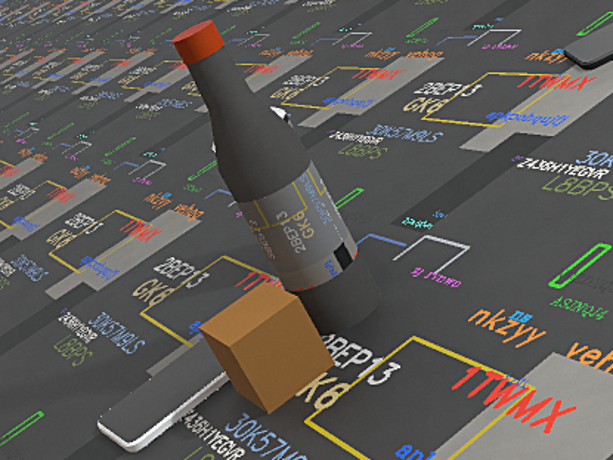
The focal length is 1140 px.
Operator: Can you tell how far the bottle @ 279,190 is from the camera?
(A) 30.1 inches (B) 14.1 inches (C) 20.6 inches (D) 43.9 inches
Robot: A
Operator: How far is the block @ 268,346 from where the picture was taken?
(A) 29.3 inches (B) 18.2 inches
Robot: A
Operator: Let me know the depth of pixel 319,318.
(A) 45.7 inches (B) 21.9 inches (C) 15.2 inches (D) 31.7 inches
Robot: D
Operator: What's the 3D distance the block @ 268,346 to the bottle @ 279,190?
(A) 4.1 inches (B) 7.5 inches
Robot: A
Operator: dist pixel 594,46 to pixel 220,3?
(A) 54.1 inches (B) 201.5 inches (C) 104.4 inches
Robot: A
